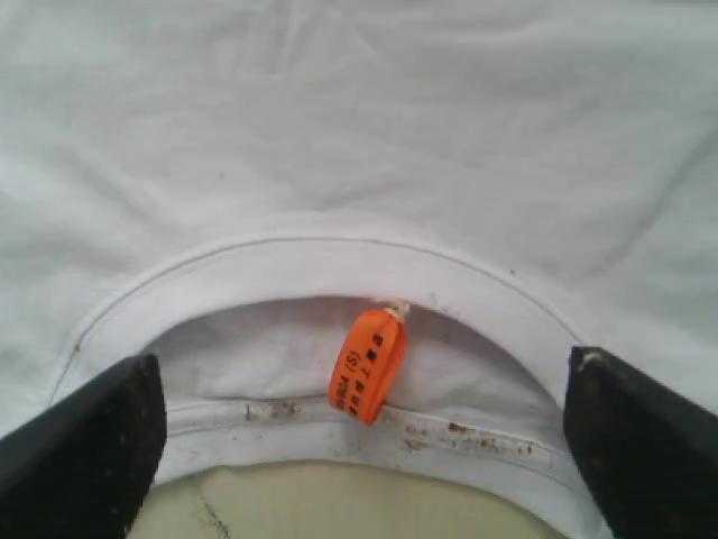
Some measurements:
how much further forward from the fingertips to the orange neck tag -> ~31 millimetres
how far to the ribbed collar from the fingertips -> ~53 millimetres
